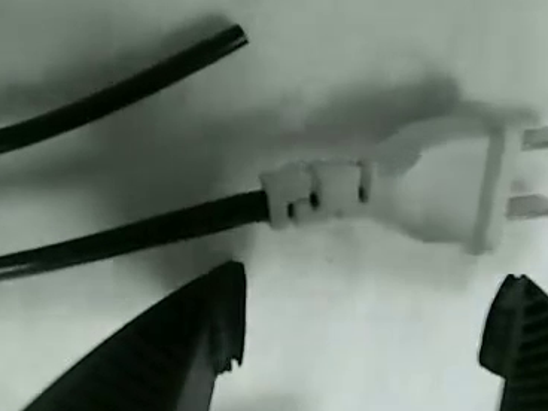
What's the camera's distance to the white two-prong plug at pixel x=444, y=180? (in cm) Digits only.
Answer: 12.1
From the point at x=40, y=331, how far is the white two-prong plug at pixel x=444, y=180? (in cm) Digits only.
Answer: 7.6
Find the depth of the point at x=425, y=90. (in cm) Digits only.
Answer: 11.6
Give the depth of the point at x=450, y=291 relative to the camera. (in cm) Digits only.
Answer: 13.5
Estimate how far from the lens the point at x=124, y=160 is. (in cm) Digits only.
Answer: 11.2
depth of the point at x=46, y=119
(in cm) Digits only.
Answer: 10.4
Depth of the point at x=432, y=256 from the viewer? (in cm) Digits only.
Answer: 13.1
